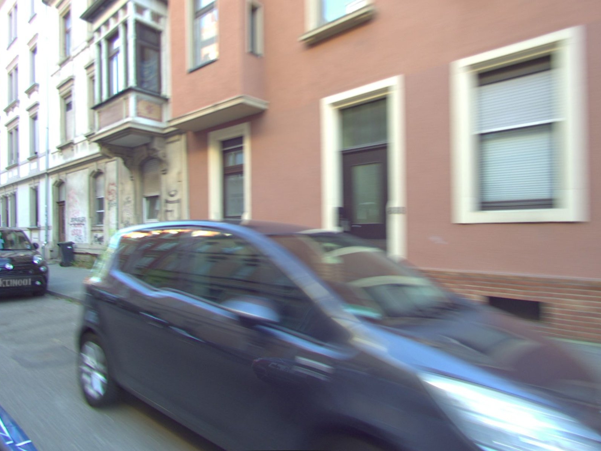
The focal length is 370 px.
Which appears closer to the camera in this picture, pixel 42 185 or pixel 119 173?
pixel 119 173

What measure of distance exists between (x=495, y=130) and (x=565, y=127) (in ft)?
2.80

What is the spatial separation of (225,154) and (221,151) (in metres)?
0.12

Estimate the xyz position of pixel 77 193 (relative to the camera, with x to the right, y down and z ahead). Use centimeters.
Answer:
(-862, -120, 1427)

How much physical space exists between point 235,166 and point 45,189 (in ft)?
41.7

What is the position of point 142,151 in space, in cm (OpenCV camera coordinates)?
(-456, -209, 1072)

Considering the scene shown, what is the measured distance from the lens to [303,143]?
7112 mm

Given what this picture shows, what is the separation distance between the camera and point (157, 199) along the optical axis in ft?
36.8

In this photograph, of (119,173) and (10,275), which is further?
(119,173)

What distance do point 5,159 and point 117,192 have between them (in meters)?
15.0

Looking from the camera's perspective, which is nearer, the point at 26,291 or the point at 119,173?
the point at 26,291

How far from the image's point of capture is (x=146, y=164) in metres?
11.1

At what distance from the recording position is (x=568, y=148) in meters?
4.61

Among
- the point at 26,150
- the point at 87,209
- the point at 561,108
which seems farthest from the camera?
the point at 26,150

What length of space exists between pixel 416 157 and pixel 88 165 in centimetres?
1239

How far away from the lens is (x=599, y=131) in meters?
4.38

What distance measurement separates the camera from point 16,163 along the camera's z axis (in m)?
20.1

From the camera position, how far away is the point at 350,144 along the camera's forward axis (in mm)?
7291

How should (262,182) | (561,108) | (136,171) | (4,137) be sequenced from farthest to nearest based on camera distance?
(4,137) → (136,171) → (262,182) → (561,108)

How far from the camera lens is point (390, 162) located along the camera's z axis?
6266mm

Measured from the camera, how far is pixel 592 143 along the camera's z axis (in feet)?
14.5

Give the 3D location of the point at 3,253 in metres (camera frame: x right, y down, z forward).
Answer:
(-6.60, 0.60, 8.17)

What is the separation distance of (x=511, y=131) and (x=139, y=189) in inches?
383
